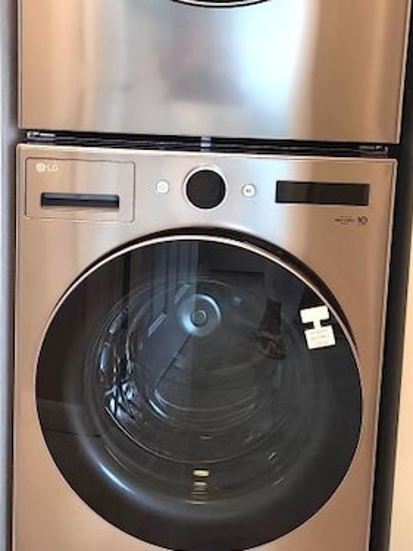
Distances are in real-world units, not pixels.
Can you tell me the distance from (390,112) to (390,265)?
0.29 metres

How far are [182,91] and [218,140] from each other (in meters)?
0.11

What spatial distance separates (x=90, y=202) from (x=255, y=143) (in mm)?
294

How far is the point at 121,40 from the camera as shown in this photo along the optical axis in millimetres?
1331

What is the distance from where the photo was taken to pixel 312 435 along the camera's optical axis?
4.93 feet

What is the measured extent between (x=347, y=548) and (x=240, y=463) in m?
0.25

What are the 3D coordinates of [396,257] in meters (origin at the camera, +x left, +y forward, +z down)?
(-0.34, 1.51, -0.03)

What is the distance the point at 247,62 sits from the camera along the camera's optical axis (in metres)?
1.34

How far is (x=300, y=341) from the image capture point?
1443mm

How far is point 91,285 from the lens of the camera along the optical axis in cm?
142

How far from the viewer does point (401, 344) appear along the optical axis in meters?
1.51

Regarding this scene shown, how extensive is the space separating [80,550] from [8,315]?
1.41 ft

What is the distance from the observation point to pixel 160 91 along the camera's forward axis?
4.45 ft

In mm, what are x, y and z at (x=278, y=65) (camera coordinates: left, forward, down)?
(-117, 1340, -340)

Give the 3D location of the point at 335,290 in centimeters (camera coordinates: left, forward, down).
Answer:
(-22, 143, 2)

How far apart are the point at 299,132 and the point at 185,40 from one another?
0.79 ft

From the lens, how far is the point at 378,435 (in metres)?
1.63

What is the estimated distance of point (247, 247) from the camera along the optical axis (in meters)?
1.38
